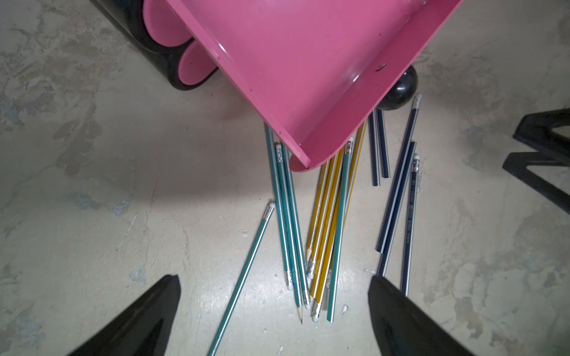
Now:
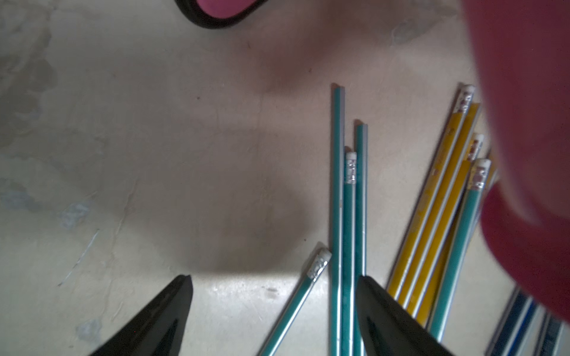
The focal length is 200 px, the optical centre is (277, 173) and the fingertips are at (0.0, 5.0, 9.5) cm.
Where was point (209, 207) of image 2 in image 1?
[201, 189]
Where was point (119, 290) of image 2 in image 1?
[153, 247]
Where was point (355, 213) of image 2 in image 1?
[285, 178]
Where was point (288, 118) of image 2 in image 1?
[240, 131]
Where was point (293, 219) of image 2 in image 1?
[251, 188]
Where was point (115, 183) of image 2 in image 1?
[143, 184]
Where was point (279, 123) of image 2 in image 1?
[235, 135]
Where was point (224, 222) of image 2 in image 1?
[211, 196]
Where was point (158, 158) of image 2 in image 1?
[167, 166]
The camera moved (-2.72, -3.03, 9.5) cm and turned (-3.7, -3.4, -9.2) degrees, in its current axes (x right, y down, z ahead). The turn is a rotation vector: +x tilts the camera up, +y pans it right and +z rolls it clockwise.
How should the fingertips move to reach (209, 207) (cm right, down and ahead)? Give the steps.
Same point in image 1: (201, 189)
Lens distortion: small
With the camera's turn undone = (201, 189) rotated by (3.7, 3.4, 9.2) degrees = (214, 165)
Shift in y = 165 - 207 = -42 px
Pixels from centre = 165 - 173 = -8 px
Depth = (focal length · move down - pixels from centre · move ahead) / shift = (200 · (-3.03) - (-8) · 9.5) / (-42) = (-606 - (-76)) / (-42) = -530 / (-42) = 12.6 cm
Right of the camera = (x - centre x) · depth / focal length = (209 - 277) · 12.6 / 200 = -4.3 cm
Down from the camera = (y - centre y) · depth / focal length = (207 - 173) · 12.6 / 200 = 2.1 cm
Offset = (right, down, depth) - fingertips = (-4.3, 2.1, 12.6) - (0.0, 5.0, 9.5) = (-4.3, -2.9, 3.1) cm
Between the fingers? no
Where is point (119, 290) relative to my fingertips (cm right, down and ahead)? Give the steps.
Same point in image 1: (153, 247)
Lens distortion: small
With the camera's turn undone = (153, 247) rotated by (3.7, 3.4, 9.2) degrees = (162, 212)
Shift in y = 212 - 290 = -78 px
Pixels from centre = 212 - 173 = 39 px
Depth = (focal length · move down - pixels from centre · move ahead) / shift = (200 · (-3.03) - 39 · 9.5) / (-78) = (-606 - 370.5) / (-78) = -976.5 / (-78) = 12.5 cm
Right of the camera ≈ -9.9 cm
Down from the camera ≈ 6.9 cm
Offset = (right, down, depth) - fingertips = (-9.9, 6.9, 12.5) - (0.0, 5.0, 9.5) = (-9.9, 1.9, 3.0) cm
Between the fingers? no
